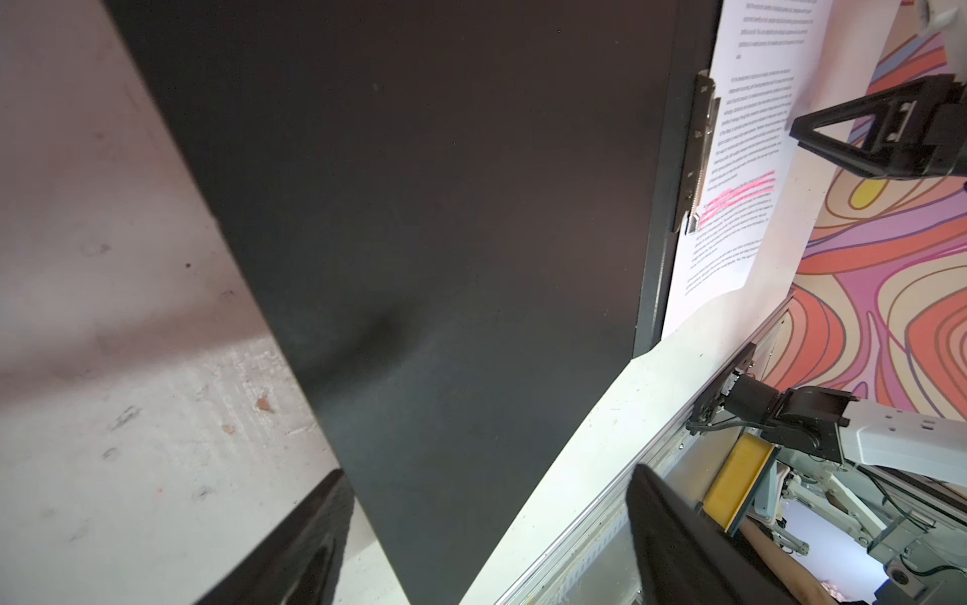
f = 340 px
How far ahead of the fingertips, in the direction they point, is the metal clip seen at column 699, row 152?
[A] 187 mm [B] 297 mm
[A]

Compute the distance along the gripper's forward axis from the finger tips to the black cover seen at column 418, row 209.
[A] 24 mm [B] 47 mm [C] 90 mm
[B]

gripper has to go left to reach the black cover seen at column 418, row 209?
[A] No [B] Yes
[B]

Would you say the end effector should go up or down, in its camera view, to point directly at the metal clip seen at column 699, row 152?
[A] down [B] up
[B]

How far apart sideways are the gripper tips and the metal clip seen at column 699, row 152, and in what direction?
[A] 151 mm left [B] 151 mm right
[B]

